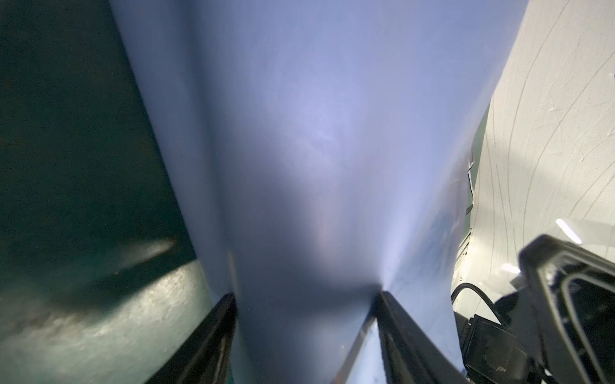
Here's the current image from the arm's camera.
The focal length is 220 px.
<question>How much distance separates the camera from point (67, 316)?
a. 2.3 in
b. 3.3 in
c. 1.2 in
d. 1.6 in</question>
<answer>b</answer>
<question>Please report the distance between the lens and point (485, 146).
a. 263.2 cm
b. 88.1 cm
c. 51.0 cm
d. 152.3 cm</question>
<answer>c</answer>
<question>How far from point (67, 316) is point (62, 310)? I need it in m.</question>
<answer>0.003 m</answer>
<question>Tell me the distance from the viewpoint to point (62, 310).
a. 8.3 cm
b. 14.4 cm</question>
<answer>a</answer>
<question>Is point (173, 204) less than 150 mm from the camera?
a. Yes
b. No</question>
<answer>a</answer>
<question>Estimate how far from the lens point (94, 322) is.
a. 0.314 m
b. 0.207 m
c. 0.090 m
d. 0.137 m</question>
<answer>c</answer>
